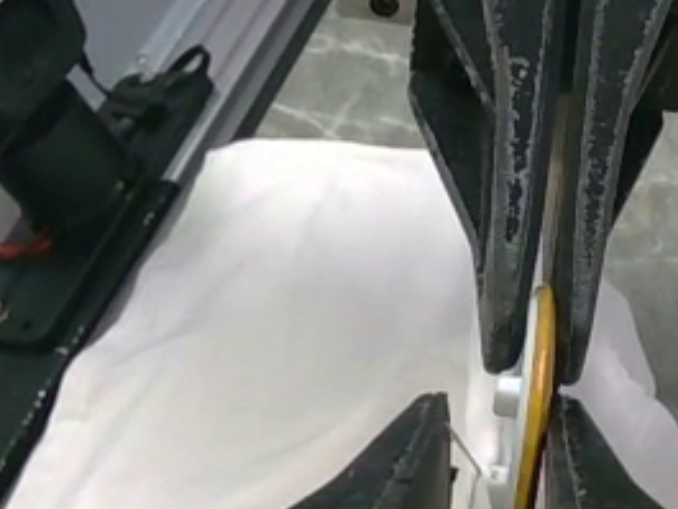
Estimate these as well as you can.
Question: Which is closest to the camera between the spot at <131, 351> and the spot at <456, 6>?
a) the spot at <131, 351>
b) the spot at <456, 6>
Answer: b)

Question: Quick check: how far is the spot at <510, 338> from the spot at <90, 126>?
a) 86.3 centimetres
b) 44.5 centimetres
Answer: b)

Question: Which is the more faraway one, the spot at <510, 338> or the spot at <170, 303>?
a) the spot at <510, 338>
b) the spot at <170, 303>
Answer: b)

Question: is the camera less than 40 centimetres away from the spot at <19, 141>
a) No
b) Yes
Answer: a)

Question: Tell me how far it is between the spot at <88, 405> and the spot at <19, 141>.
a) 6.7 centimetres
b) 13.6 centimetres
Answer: b)

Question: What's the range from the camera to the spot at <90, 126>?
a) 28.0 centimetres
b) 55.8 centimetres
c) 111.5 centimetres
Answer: b)

